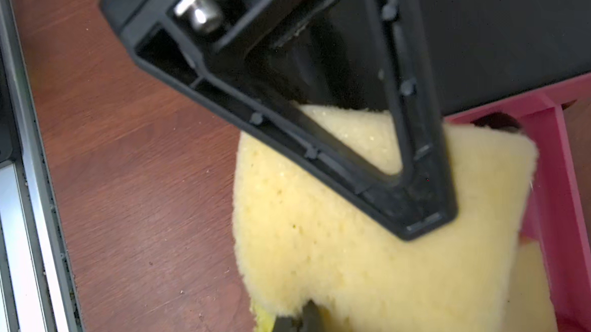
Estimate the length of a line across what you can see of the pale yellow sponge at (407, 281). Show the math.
Actual size ~ 6.6 cm
Opposite edges: (244, 281), (508, 281)
Size in the image = 508 - 244 = 264 px
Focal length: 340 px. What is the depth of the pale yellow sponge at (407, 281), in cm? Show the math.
Depth = focal length * actual size / size in the image = 340 * 6.6 / 264 = 8.5 cm
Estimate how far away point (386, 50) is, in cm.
7.2
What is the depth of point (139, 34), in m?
0.077
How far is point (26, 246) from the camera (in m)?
0.312
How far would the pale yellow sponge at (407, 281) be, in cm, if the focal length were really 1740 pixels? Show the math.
Depth = focal length * actual size / size in the image = 1740 * 6.6 / 264 = 43.5 cm
